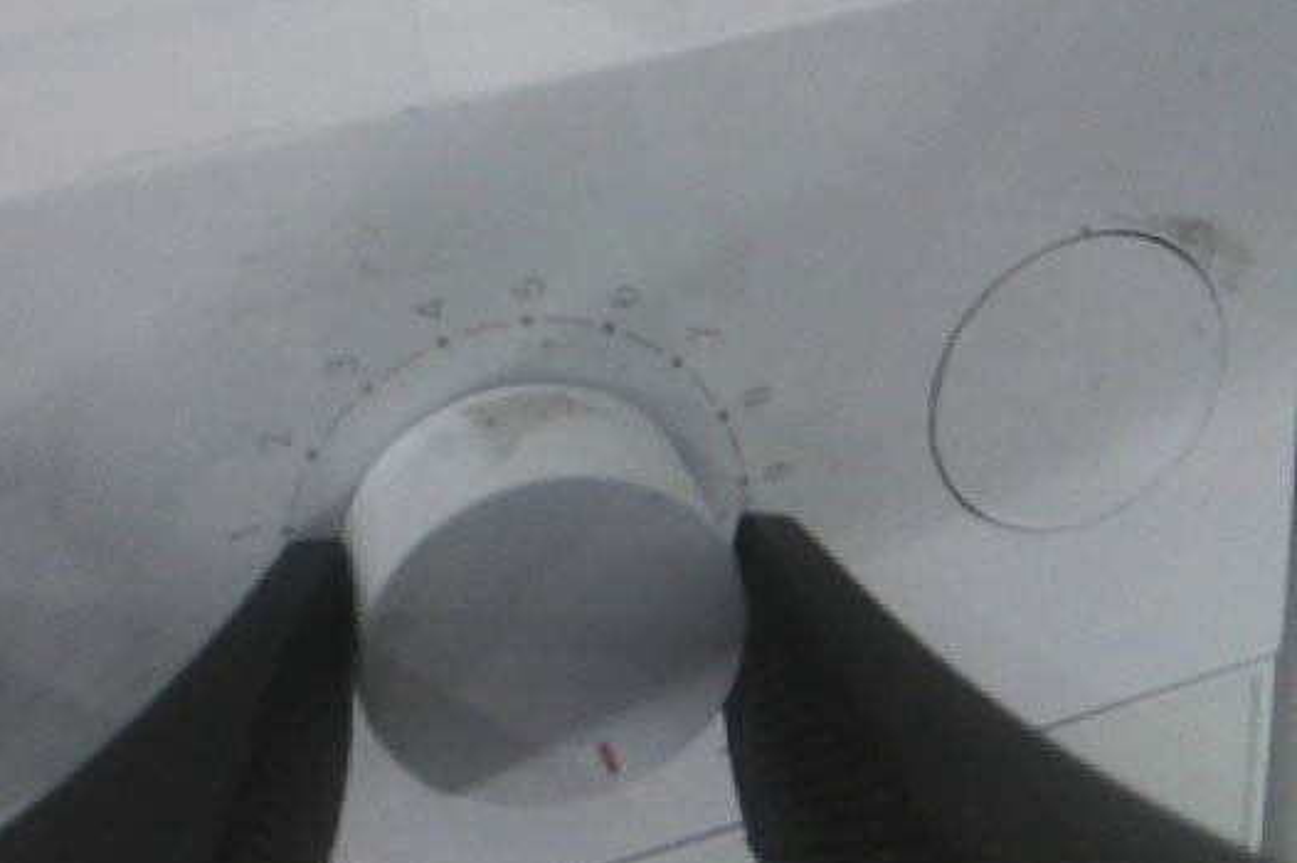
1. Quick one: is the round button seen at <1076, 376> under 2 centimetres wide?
no
